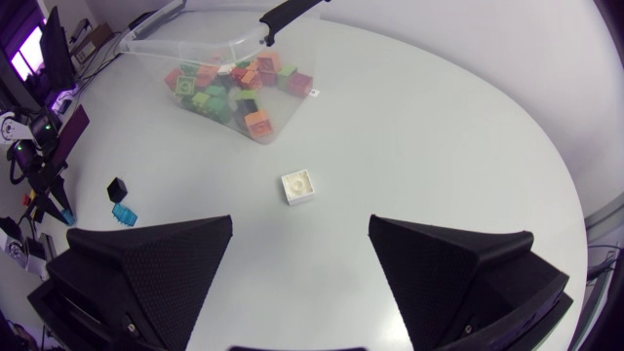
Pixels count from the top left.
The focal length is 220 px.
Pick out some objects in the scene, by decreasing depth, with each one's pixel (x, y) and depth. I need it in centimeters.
red toy block: [299, 85]; 30.1 cm
green toy block: [200, 99]; 28.0 cm
green toy block: [218, 109]; 28.0 cm
red toy block: [171, 80]; 26.7 cm
red toy block: [257, 124]; 26.7 cm
white toy block: [297, 185]; 26.2 cm
green toy block: [184, 85]; 25.6 cm
green toy block: [283, 76]; 24.4 cm
green toy block: [214, 91]; 22.8 cm
red toy block: [201, 82]; 22.3 cm
red toy block: [267, 79]; 21.6 cm
green toy block: [189, 69]; 20.3 cm
red toy block: [268, 61]; 20.2 cm
red toy block: [252, 80]; 19.4 cm
red toy block: [209, 71]; 19.0 cm
red toy block: [237, 74]; 18.2 cm
clear plastic container: [230, 65]; 17.1 cm

